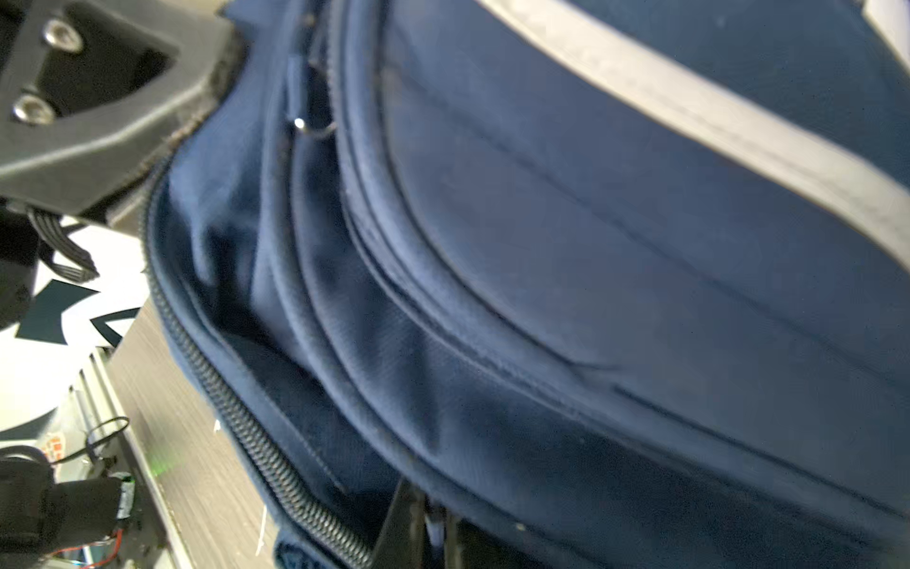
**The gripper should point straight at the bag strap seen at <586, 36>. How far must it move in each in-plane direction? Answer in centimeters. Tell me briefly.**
The offset is 2.8cm to the right and 9.9cm up.

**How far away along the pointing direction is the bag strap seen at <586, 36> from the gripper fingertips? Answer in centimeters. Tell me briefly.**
Still 1.0cm.

